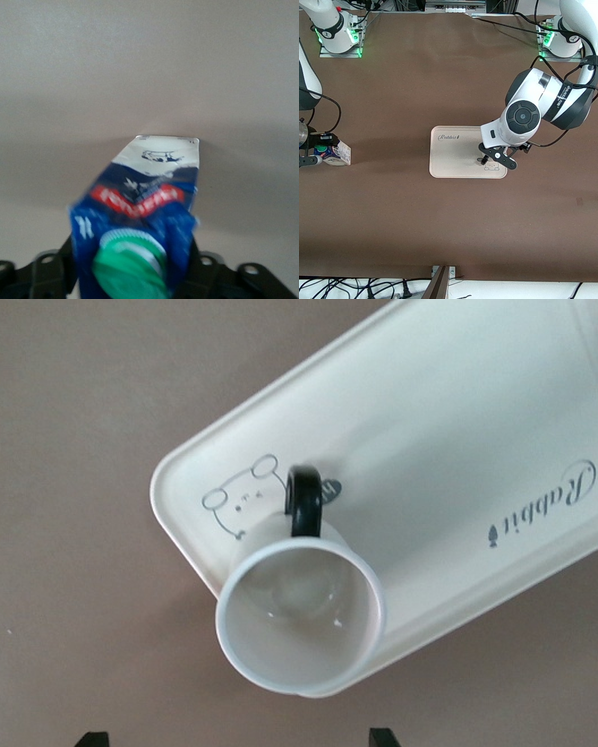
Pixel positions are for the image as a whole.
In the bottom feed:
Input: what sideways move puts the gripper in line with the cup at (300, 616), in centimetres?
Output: Right 3.4cm
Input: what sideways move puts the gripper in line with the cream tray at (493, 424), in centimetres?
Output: Right 16.0cm
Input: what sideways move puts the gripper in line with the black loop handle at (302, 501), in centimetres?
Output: Right 2.8cm
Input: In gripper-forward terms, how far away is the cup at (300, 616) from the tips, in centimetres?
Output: 17.3cm
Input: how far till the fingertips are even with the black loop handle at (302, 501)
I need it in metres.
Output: 0.079m
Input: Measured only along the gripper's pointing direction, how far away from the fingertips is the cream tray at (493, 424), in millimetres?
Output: 142mm
